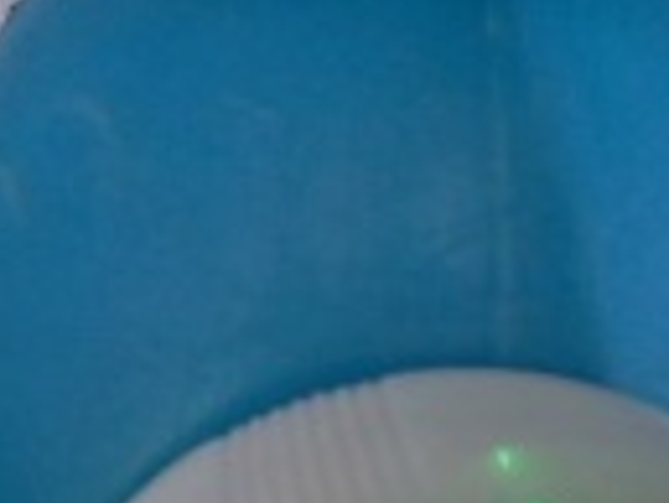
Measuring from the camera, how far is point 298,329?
0.06 metres

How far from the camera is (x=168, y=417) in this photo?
0.06m

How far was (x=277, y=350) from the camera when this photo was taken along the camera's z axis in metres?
0.06

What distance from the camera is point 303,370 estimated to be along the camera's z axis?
6.4 cm

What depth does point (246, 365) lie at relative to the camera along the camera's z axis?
64 mm
